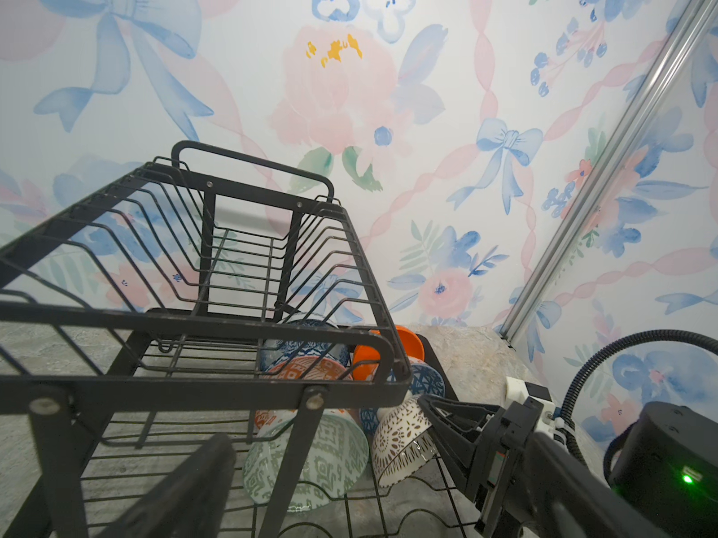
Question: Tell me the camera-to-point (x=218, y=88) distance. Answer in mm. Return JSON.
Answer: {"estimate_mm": 396}

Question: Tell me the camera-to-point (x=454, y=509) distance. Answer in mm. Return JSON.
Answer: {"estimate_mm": 334}

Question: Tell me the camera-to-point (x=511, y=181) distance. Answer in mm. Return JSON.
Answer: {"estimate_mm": 576}

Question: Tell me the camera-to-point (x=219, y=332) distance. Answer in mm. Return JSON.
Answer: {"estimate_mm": 119}

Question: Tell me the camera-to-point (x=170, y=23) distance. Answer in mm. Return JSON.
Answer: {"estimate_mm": 357}

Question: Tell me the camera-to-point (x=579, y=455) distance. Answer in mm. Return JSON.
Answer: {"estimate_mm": 233}

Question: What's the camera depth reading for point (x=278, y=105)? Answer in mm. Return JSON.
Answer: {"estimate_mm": 421}

